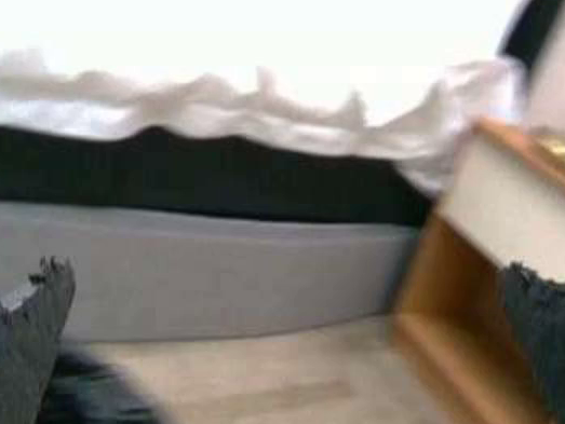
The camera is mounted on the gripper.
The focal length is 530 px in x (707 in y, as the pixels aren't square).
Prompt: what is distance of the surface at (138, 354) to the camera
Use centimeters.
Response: 83.1

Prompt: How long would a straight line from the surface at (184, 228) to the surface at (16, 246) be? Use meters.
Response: 0.251

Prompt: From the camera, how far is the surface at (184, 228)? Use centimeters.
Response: 84.6

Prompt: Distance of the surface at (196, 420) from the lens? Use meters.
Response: 0.774

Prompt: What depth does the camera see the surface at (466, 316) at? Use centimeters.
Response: 122.4

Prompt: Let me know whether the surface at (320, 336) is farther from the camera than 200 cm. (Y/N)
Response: N

